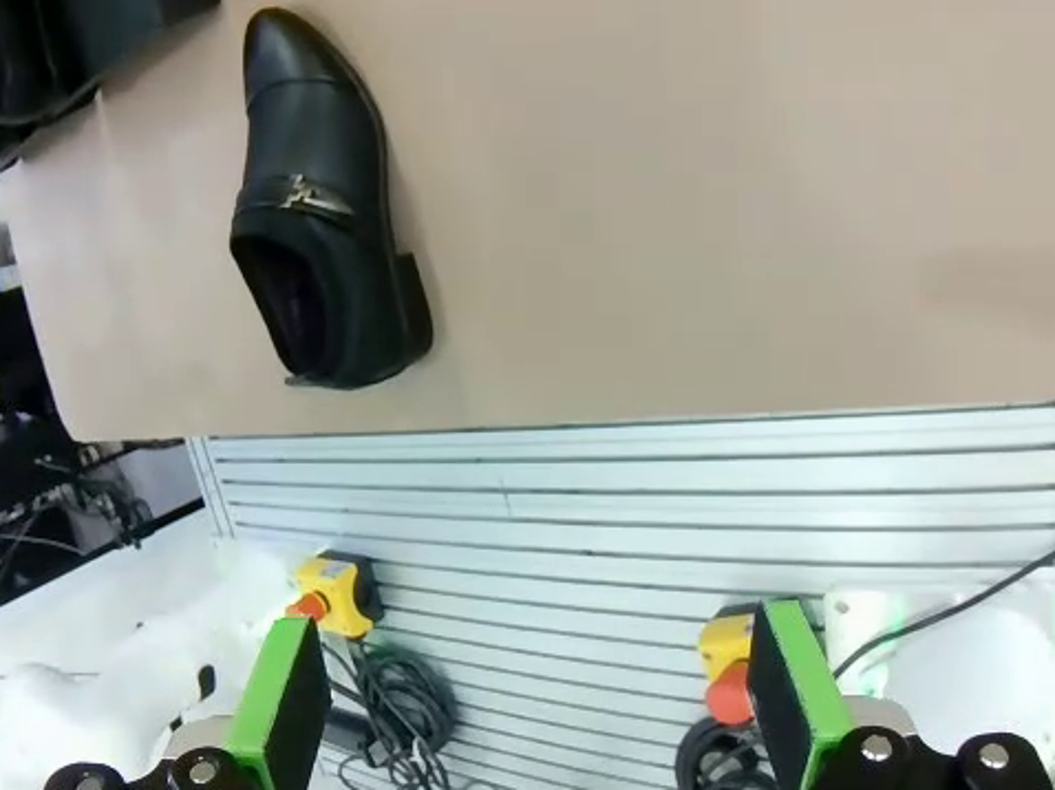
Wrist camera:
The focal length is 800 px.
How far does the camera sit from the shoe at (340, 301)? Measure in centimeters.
Around 47.6 centimeters.
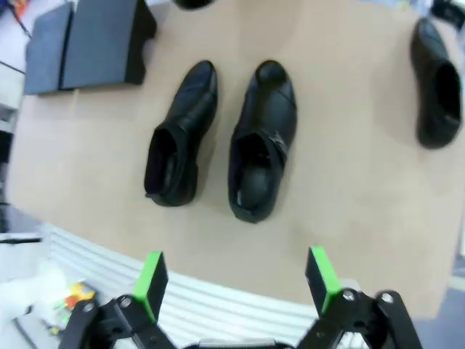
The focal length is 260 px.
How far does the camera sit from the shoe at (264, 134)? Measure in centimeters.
Around 34.2 centimeters.
